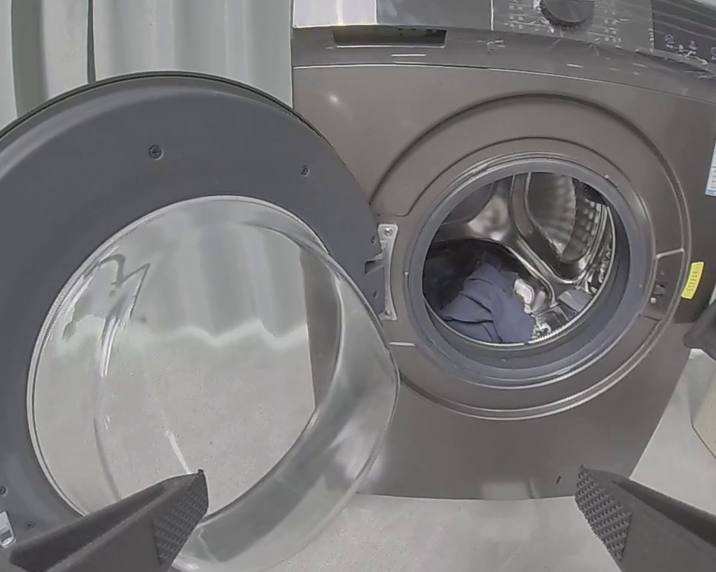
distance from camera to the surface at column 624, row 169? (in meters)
0.403 meters

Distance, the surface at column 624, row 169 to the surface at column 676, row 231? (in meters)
0.121 meters

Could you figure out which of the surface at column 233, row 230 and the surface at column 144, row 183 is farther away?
the surface at column 233, row 230

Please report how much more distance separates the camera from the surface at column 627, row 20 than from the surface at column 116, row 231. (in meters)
0.104 meters

